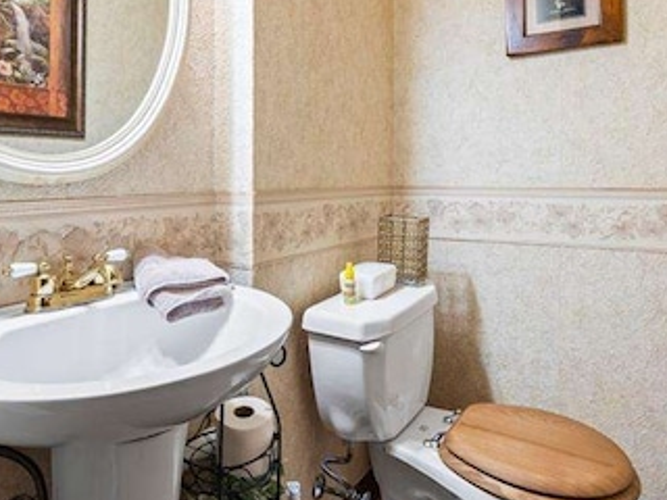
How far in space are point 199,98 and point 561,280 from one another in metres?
1.15

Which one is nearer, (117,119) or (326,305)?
(117,119)

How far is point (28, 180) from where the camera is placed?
84 cm

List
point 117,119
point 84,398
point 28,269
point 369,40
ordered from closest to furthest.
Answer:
point 84,398, point 28,269, point 117,119, point 369,40

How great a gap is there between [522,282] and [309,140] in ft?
2.60

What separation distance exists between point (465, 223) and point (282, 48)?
83cm

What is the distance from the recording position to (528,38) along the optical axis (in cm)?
154

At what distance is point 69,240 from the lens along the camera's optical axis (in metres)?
0.93

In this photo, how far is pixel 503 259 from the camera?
1684mm

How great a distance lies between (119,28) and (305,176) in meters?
0.57

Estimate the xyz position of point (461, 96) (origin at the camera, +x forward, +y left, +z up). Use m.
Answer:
(1.67, -0.40, 0.50)

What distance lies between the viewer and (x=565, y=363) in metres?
1.64

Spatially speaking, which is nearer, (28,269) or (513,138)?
(28,269)

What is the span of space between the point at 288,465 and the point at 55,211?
0.86 meters

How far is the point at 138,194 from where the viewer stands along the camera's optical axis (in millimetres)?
1046

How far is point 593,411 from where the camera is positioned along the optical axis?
1632mm

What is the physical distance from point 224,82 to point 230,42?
0.09 metres

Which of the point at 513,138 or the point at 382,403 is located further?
the point at 513,138

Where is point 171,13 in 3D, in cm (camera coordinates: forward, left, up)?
(108, 36, 52)

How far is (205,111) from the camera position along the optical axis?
118 cm

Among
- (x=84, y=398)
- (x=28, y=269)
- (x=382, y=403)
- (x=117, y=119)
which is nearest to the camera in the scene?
(x=84, y=398)

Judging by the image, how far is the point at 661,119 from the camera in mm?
1447

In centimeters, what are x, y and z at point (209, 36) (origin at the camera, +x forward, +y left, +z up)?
(117, 30, 51)
